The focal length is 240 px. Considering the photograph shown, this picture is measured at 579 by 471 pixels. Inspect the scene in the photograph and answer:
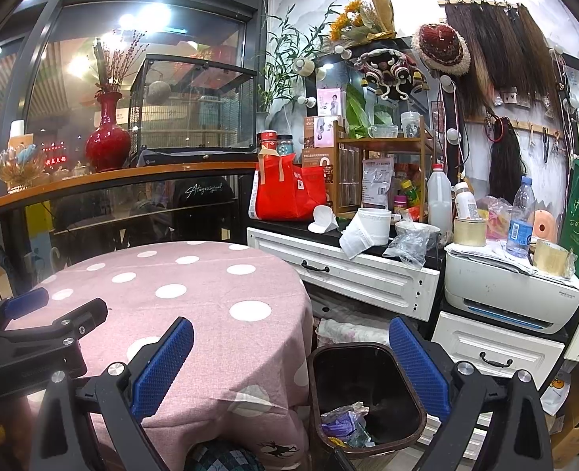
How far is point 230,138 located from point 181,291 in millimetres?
1031

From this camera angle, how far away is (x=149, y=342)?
291mm

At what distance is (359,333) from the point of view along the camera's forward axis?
691mm

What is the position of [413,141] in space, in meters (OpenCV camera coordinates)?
(0.387, -0.303, 0.657)

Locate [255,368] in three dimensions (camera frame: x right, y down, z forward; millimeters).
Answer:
(-41, 161, 263)

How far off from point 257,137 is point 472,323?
47.38 inches

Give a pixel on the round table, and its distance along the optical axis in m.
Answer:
(196, 300), 0.429 m

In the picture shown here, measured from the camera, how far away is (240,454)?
0.274 meters

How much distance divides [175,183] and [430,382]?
1.664 meters

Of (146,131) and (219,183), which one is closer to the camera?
(146,131)

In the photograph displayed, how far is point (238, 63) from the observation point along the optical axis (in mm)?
1542

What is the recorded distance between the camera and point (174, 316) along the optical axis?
1.204 feet

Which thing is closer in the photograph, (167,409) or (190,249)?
(167,409)

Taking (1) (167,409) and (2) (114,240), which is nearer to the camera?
(1) (167,409)

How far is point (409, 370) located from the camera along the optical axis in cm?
8.2

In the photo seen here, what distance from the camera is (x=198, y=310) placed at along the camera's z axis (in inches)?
15.44

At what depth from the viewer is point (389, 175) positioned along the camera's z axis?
0.794 metres

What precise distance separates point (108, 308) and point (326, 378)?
21.12 inches
